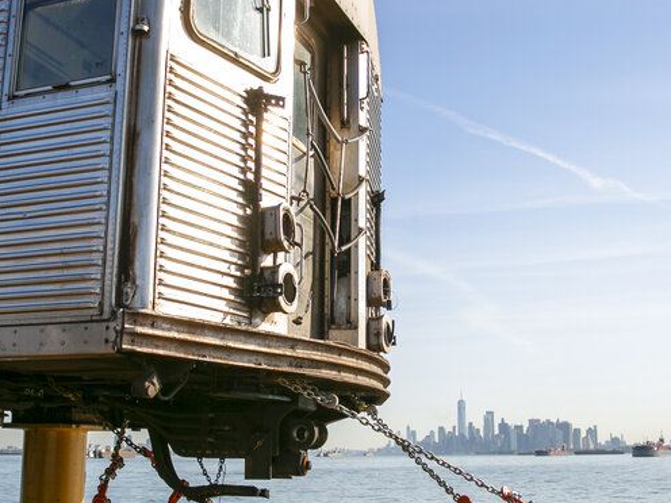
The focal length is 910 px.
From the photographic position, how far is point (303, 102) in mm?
7874

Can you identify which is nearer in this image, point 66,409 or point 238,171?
point 238,171

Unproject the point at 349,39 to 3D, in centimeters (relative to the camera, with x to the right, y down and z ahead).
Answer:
(13, -198, 857)

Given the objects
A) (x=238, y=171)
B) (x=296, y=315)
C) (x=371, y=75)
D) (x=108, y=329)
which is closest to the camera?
(x=108, y=329)

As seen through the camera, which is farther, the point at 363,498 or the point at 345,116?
the point at 363,498

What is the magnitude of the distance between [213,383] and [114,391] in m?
1.35

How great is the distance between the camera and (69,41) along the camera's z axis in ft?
19.4

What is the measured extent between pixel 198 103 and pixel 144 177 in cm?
72

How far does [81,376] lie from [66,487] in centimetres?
267

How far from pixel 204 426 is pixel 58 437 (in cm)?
253

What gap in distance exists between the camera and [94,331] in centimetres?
520

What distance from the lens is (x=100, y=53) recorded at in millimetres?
5785

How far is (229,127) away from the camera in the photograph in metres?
6.08

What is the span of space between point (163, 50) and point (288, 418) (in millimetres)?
3150

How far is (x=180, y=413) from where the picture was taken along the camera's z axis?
277 inches

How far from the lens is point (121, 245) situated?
209 inches

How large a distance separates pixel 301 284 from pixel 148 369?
2.29 metres

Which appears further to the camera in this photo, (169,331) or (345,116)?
(345,116)

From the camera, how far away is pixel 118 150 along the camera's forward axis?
5452mm

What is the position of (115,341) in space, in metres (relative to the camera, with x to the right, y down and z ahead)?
(-1.24, 0.51, 5.09)

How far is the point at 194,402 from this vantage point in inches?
277

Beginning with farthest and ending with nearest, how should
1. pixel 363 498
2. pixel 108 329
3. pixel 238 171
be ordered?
pixel 363 498, pixel 238 171, pixel 108 329

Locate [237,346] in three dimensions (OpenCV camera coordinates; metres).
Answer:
(-0.63, 0.61, 5.79)
